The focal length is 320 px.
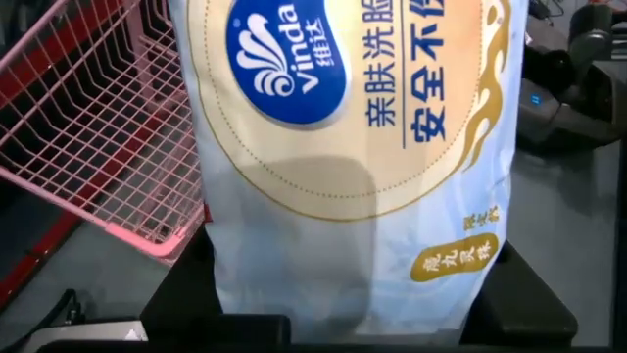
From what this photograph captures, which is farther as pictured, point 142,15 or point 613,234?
point 613,234

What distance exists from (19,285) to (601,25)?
6.030 ft

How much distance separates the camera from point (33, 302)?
917 mm

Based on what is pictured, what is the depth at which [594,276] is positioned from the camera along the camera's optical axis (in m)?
1.084

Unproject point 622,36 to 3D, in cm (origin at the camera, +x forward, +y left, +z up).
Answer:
(95.0, -93.5, 42.1)

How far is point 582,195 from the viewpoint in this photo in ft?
3.838

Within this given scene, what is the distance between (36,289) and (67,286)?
76 mm

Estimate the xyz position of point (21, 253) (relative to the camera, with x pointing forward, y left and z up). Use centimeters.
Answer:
(91.1, 82.5, -21.7)

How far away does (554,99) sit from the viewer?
1.095 metres

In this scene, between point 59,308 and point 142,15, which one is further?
point 59,308

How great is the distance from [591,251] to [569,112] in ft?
1.619

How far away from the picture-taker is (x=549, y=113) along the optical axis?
3.516 feet

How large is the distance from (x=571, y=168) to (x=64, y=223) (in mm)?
1757

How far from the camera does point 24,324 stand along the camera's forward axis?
2.956ft

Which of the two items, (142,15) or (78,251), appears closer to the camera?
(142,15)

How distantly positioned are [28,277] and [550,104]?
1730 mm

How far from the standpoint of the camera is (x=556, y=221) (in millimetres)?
1133

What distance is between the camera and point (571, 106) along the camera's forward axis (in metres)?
1.099

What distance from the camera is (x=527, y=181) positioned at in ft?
3.838

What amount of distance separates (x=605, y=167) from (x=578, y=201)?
0.202 meters

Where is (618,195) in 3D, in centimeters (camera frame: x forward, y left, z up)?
(118.0, -114.8, -6.7)
